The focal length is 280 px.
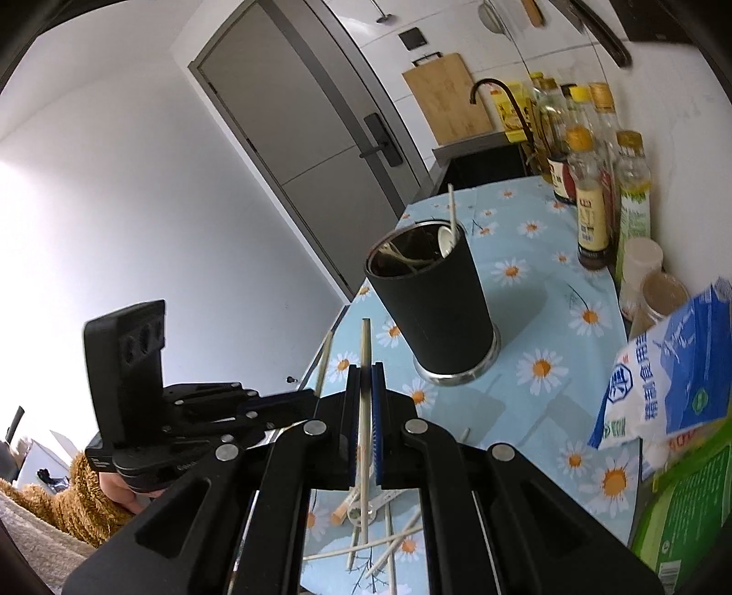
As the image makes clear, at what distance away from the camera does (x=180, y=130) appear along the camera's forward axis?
110.3 centimetres

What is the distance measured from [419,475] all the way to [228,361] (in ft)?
4.98

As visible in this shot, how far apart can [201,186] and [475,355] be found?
155.1 centimetres

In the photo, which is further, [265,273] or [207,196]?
[265,273]

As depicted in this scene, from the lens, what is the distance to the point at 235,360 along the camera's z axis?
4.610 feet

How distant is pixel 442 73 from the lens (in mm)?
782

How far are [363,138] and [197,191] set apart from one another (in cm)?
91.5

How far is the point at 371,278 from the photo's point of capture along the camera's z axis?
26.2 cm

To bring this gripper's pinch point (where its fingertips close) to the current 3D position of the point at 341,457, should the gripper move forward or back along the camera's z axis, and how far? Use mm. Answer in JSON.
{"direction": "back", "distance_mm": 57}

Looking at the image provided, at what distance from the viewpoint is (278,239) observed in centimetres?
167.6

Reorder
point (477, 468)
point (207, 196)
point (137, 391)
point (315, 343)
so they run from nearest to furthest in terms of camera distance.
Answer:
point (477, 468)
point (137, 391)
point (207, 196)
point (315, 343)

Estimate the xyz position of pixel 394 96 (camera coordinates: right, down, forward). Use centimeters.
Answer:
(13.3, -88.1, 95.1)

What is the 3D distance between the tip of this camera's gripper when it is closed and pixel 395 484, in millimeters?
63

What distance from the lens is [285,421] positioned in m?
0.17

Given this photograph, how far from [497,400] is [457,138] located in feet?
3.56

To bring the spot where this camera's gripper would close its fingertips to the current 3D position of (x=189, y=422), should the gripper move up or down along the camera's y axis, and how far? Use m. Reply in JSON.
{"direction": "down", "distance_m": 0.047}

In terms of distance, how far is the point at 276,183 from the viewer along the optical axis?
1.55 metres

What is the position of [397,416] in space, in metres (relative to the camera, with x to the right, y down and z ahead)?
(0.012, 0.038, 0.090)

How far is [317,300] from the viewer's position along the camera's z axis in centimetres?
192.7

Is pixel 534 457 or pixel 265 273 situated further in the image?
pixel 265 273

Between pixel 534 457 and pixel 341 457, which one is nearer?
pixel 341 457

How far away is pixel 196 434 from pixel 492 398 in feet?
0.93

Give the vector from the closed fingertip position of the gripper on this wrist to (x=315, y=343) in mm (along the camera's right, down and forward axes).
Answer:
(-321, 234, 1762)

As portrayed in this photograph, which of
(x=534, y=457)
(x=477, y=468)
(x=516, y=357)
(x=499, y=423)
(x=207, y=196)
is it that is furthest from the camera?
(x=207, y=196)

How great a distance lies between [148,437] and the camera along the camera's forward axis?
0.400 ft

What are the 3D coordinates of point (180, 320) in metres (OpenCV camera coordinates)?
(-0.892, 0.080, 1.163)

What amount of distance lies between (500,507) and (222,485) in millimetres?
70
